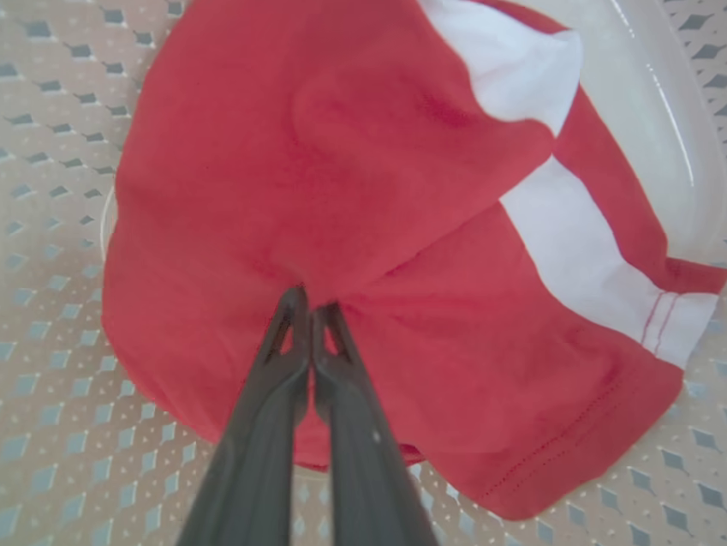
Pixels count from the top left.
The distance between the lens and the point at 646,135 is 196 millimetres.
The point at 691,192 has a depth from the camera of 193 millimetres.
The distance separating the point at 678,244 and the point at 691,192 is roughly 23 millimetres.
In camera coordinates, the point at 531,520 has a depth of 155 millimetres.
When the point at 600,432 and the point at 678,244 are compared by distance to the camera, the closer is the point at 600,432.
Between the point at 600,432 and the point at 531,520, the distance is 41 millimetres.
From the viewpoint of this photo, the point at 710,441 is 142 millimetres away.
